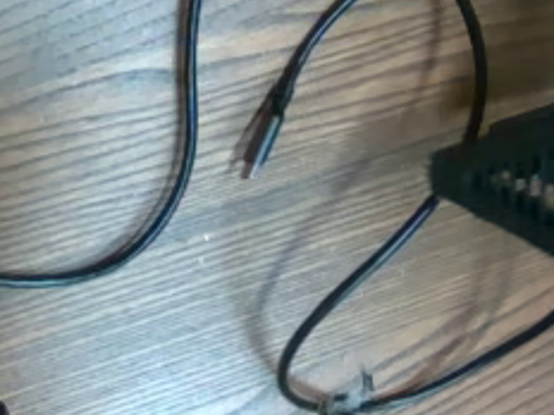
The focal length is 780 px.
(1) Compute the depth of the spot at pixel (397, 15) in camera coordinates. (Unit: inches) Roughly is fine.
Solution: 13
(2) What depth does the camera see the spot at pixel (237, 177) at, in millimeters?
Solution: 335
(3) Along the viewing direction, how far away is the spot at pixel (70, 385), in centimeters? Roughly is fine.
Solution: 34
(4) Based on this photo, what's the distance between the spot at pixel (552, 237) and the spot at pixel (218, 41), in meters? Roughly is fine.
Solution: 0.15
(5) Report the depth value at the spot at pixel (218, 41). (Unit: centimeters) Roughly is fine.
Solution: 32
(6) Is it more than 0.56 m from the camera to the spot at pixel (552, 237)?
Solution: No
